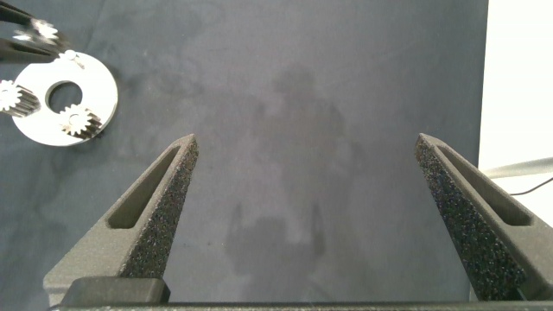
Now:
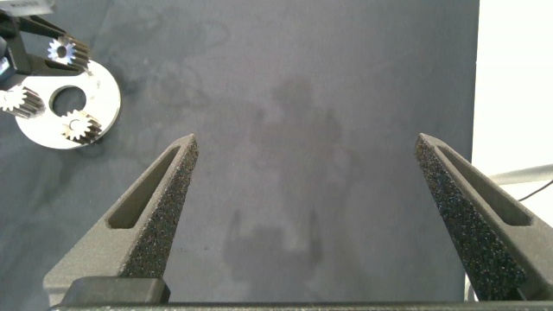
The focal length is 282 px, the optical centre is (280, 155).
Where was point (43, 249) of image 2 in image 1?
[46, 245]
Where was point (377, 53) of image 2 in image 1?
[382, 43]
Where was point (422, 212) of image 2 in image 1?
[427, 206]
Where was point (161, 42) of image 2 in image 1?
[160, 34]
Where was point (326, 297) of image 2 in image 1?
[330, 292]
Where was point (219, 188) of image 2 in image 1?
[222, 183]
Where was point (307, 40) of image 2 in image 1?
[310, 30]
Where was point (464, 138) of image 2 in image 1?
[471, 131]
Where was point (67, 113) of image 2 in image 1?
[65, 108]
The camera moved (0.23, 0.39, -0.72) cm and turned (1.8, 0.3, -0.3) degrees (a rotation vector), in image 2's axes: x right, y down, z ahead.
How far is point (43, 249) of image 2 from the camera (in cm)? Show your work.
Match in image 1: (46, 245)
Lens distortion: small
Corrected for the turn = (46, 245) rotated by (-1.8, -0.3, 0.3) degrees = (40, 254)
Parallax in y = 254 - 249 = 5 px, too small to triangulate
Estimated depth: about 36.3 cm
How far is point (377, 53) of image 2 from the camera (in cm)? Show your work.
Match in image 1: (382, 43)
Lens distortion: small
Corrected for the turn = (382, 43) rotated by (-1.8, -0.3, 0.3) degrees = (380, 54)
Parallax in x = 380 - 377 = 3 px, too small to triangulate
Estimated depth: about 45.9 cm
